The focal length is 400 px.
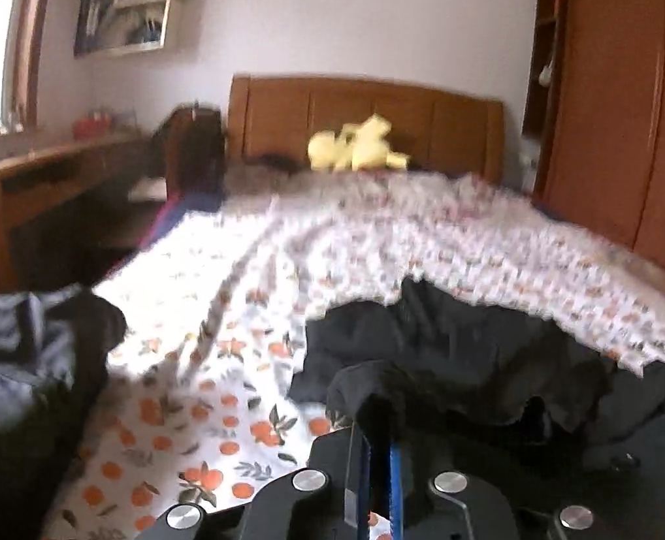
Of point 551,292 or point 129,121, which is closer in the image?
point 551,292

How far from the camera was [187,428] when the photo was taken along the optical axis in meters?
0.391

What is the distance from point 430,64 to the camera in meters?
1.965

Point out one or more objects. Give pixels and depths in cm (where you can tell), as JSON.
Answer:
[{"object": "large black coat", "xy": [515, 371]}, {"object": "wooden headboard", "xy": [340, 103], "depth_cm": 195.0}, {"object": "orange-print sheet", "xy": [227, 358], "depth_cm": 52.8}]

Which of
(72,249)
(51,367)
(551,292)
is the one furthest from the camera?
(72,249)

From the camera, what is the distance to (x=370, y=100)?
6.421ft

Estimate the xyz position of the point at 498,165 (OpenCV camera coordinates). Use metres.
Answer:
(0.900, -0.595, 2.044)

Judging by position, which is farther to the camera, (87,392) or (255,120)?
(255,120)

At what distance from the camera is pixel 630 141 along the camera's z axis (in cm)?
112.4

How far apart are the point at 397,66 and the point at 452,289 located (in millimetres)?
1645

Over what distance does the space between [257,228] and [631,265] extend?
1051mm

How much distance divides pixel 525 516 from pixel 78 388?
40.6 cm

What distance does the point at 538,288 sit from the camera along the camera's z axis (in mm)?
807

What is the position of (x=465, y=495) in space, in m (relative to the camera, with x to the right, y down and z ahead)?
(0.025, 0.043, 0.065)

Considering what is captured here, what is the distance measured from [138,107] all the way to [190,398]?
2.091m

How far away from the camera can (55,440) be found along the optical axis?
0.282 m

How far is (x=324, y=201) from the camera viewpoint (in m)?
1.510

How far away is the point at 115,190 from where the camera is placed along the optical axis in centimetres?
158.8
